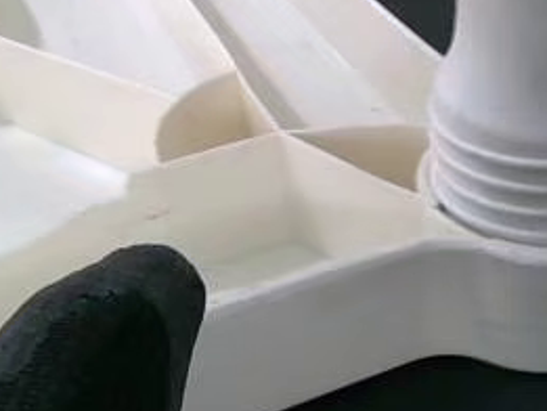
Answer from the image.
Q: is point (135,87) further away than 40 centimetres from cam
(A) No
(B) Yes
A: (A)
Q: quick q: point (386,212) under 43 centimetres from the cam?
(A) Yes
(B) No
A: (A)
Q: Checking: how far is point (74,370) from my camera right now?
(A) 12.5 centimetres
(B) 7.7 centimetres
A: (B)
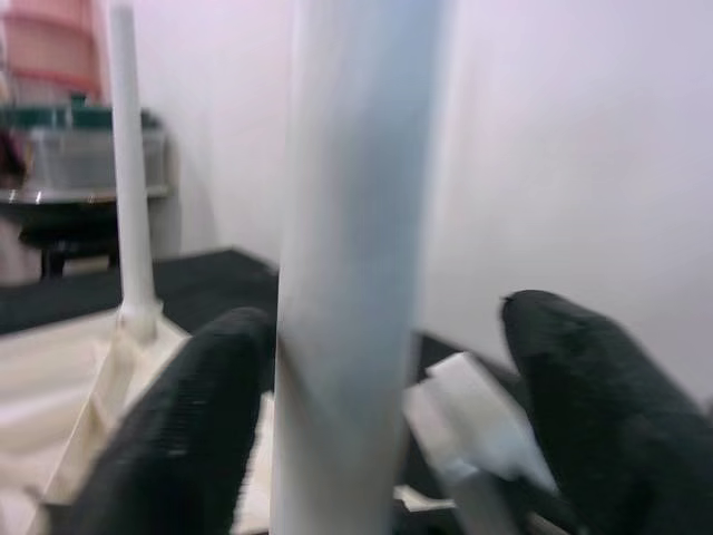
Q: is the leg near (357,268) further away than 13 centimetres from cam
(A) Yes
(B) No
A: (B)
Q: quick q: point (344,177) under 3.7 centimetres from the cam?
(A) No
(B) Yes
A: (A)
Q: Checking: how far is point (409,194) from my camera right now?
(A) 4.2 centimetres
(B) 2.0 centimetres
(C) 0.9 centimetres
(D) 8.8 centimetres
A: (D)
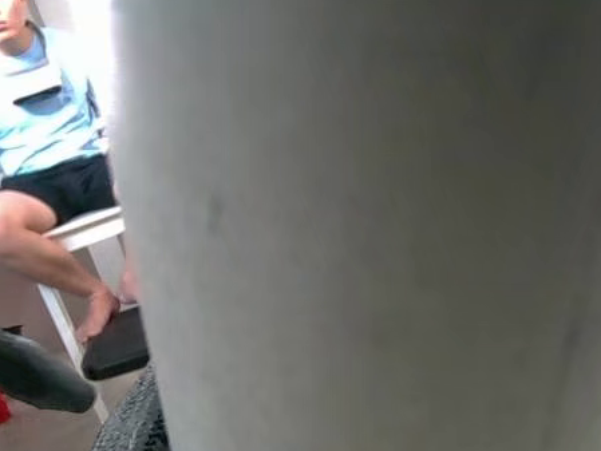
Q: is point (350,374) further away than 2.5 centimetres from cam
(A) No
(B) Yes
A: (B)
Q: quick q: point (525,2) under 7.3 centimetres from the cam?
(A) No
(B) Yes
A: (B)
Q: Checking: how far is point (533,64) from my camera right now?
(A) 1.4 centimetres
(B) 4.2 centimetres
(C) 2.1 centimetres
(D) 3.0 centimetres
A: (B)
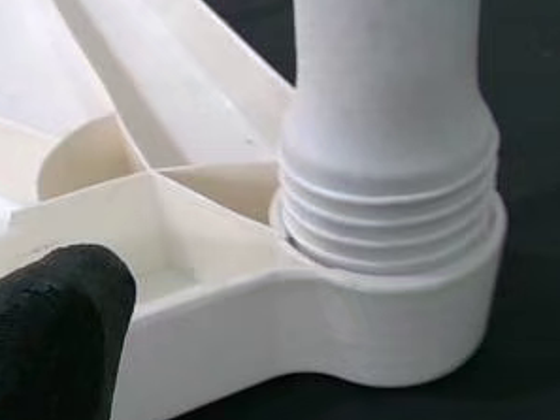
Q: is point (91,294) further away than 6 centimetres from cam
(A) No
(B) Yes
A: (B)
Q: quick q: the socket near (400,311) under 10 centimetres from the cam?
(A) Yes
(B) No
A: (B)
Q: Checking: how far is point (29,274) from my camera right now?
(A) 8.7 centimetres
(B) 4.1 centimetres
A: (A)
